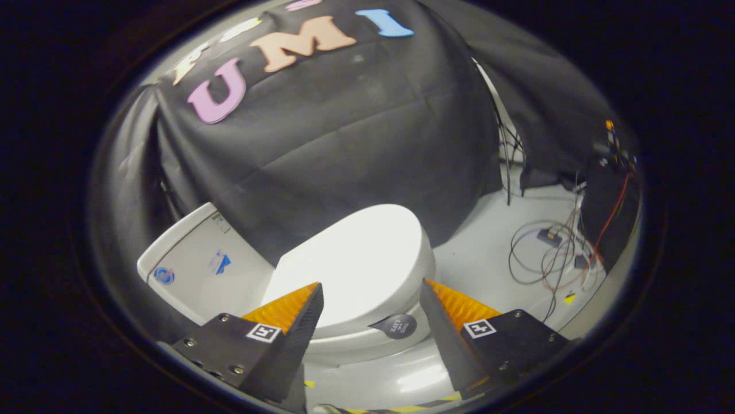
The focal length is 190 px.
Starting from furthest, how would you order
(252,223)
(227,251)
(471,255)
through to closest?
(252,223) → (471,255) → (227,251)

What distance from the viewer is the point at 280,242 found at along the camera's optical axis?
0.753 m

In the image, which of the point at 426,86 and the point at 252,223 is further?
the point at 252,223

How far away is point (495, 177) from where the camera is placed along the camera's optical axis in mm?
775

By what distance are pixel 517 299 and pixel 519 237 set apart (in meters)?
0.296

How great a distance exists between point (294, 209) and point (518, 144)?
104.5 cm

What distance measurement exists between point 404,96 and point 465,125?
0.266 m

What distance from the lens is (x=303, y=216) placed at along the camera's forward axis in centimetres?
70.4

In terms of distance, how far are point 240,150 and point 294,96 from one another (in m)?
0.315

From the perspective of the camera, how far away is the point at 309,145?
1.922 ft

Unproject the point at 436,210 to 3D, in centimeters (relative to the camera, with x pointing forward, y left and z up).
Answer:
(74.2, -26.2, 2.0)

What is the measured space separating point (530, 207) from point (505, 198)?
0.176 m

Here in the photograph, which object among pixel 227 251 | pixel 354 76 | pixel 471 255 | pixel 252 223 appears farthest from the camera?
pixel 252 223

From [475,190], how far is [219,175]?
3.700ft

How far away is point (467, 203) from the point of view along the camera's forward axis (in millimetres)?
777

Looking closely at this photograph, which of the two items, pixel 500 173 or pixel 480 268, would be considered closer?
pixel 480 268

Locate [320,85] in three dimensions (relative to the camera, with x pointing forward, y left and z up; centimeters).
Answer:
(48.8, 18.3, 51.5)

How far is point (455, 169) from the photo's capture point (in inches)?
26.40

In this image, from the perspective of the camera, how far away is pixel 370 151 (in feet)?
2.003

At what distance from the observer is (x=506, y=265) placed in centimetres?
48.9

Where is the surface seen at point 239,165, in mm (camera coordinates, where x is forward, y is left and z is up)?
(585, 524, 222)

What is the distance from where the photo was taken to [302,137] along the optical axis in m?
0.570

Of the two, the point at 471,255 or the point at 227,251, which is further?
the point at 471,255
